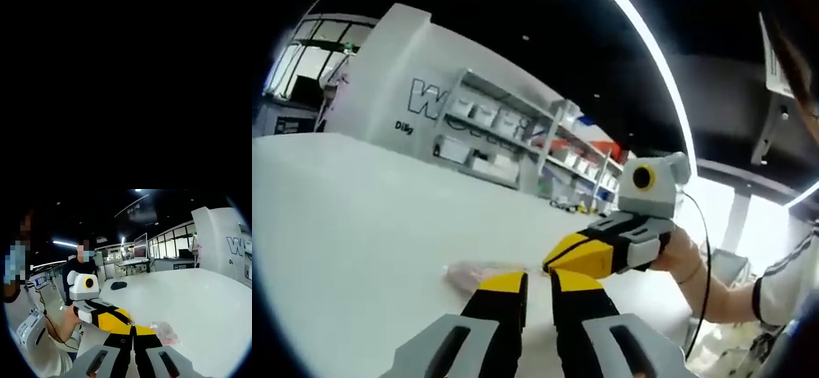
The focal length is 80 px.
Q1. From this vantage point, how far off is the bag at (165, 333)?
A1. 16.7 centimeters

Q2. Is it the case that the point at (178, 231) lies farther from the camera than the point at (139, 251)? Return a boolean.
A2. true

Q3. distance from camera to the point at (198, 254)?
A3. 181.5 centimeters

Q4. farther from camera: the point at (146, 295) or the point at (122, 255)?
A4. the point at (122, 255)

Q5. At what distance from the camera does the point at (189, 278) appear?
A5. 51.9 centimeters

